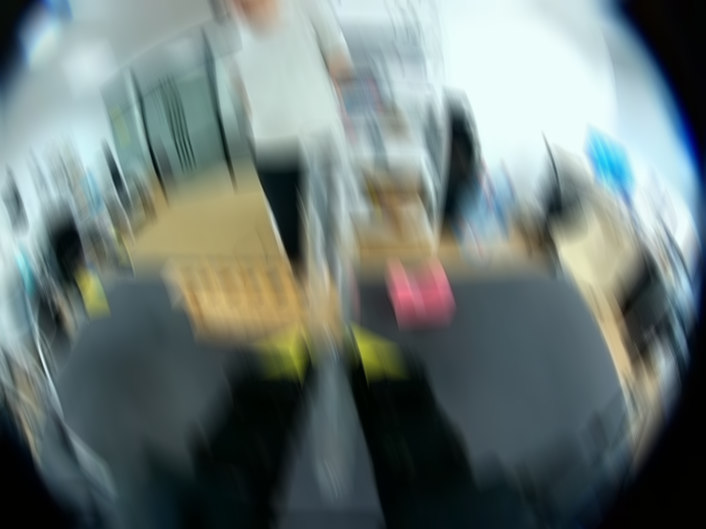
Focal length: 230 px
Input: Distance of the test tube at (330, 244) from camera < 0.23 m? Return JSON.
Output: {"result": true}
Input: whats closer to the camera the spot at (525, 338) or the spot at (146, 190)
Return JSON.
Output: {"result": "spot at (525, 338)"}
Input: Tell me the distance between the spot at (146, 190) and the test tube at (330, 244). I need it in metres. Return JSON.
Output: {"result_m": 4.08}
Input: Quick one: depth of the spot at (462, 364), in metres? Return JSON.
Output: {"result_m": 0.24}
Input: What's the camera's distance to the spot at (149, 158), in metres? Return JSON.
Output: {"result_m": 2.79}
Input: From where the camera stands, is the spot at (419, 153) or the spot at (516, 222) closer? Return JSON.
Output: {"result": "spot at (419, 153)"}
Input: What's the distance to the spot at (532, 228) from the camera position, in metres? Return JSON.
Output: {"result_m": 1.63}
